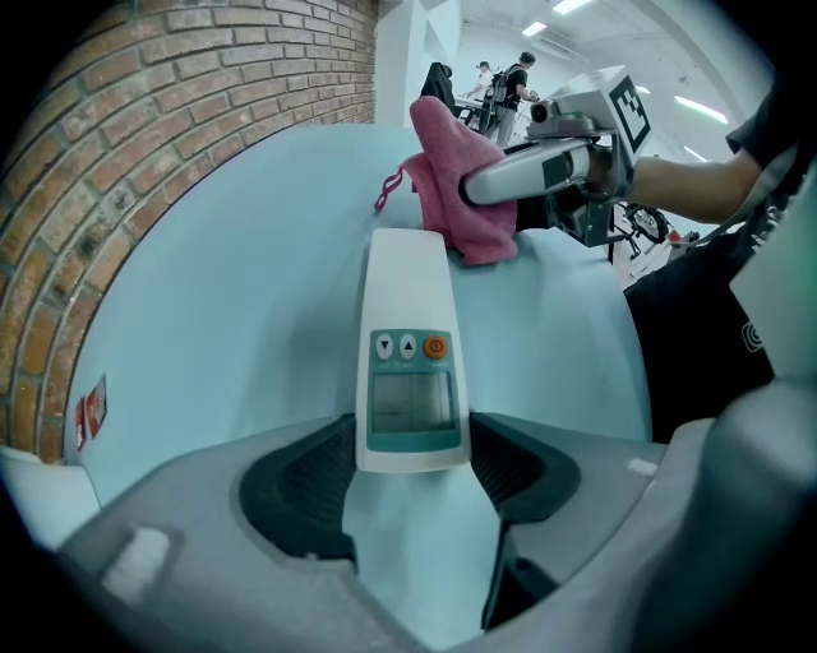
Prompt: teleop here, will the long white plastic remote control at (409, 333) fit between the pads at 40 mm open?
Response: no

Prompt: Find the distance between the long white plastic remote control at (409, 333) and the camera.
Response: It's 0.100 m away.

